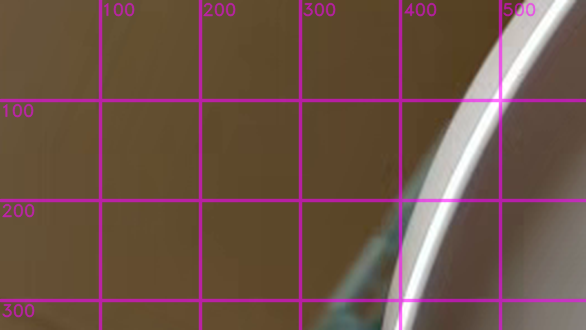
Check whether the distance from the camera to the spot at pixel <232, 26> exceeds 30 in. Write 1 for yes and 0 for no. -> 0
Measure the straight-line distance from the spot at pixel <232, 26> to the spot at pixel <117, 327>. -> About 10.1 in.
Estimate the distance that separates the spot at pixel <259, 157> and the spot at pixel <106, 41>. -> My estimate is 6.1 in.
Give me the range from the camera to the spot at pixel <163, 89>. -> 22.1 in.
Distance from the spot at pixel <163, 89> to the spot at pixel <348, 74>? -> Best guess: 6.2 in.
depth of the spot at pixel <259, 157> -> That's 24.0 in.
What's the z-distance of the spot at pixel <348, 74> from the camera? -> Roughly 24.4 in.
